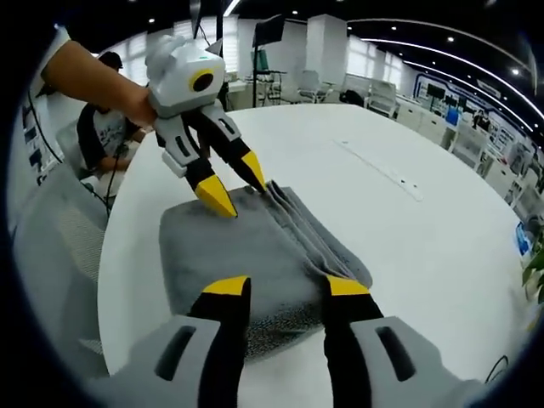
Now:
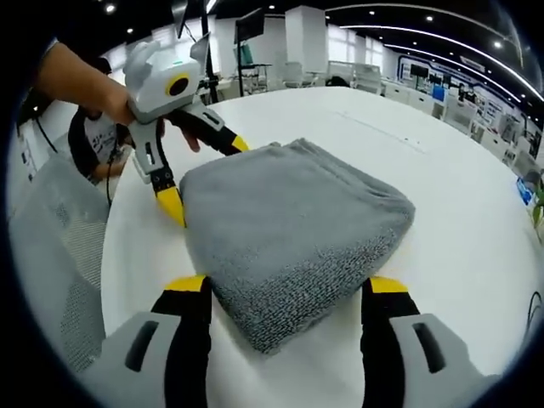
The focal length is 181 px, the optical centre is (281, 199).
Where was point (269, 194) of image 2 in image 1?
[233, 256]
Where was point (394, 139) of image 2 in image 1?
[389, 182]
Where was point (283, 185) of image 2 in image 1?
[248, 248]
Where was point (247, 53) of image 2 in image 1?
[264, 58]
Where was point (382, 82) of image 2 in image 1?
[397, 100]
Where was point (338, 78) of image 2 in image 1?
[353, 92]
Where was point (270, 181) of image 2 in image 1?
[238, 241]
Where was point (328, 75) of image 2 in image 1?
[343, 87]
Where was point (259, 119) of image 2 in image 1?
[257, 144]
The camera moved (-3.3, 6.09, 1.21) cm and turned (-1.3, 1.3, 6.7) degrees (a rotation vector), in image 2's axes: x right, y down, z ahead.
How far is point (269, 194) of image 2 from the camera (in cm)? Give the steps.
In image 1: (233, 256)
Lens distortion: small
Without the rotation = (233, 256) rotated by (1.3, -1.3, -6.7) degrees = (236, 257)
Shift in y = 257 - 194 = 63 px
Pixels from centre = 257 - 199 = 58 px
Depth = (focal length * move down - pixels from centre * move ahead) / shift = (181 * 6.09 - 58 * 1.21) / 63 = (1102.29 - 70.18) / 63 = 1032.11 / 63 = 16.4 cm
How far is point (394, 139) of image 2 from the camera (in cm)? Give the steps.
In image 1: (389, 182)
Lens distortion: too large to triangulate
Estimated depth ~ 32.2 cm
